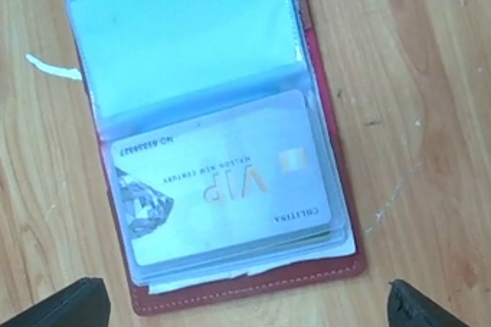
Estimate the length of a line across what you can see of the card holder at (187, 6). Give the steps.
Physical span: about 9.9 cm
Edges: (97, 133), (325, 83)
Span in the image = sqrt((325 - 97)^2 + (133 - 83)^2) = 233 px
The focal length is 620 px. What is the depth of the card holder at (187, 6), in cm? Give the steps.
Distance = focal length * physical span / span in the image = 620 * 9.9 / 233 = 26.3 cm
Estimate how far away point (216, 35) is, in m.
0.252
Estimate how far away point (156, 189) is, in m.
0.259
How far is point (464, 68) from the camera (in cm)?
24.0
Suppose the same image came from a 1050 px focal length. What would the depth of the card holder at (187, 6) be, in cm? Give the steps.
Distance = focal length * physical span / span in the image = 1050 * 9.9 / 233 = 44.6 cm
